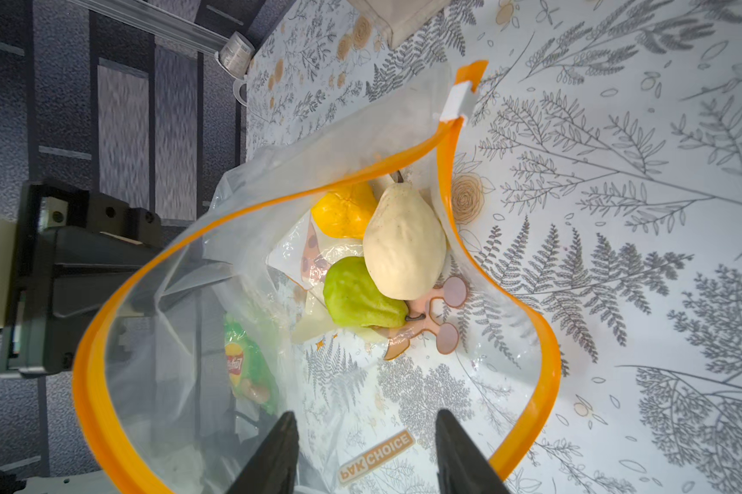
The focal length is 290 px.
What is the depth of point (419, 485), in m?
0.283
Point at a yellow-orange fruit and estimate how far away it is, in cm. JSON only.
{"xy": [343, 215], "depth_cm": 29.8}
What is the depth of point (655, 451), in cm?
15.6
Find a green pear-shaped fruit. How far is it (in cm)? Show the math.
Position in the image: (361, 294)
Endpoints: (330, 269), (384, 328)
Size in the image = √((384 - 330)² + (328 - 269)²) = 80 px
True size ≈ 7.6 cm
Distance = focal length × true size / size in the image = 290 × 7.6 / 80 = 27.6 cm
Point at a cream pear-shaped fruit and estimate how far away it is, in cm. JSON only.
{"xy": [406, 243], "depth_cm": 22.1}
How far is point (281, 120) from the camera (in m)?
0.537
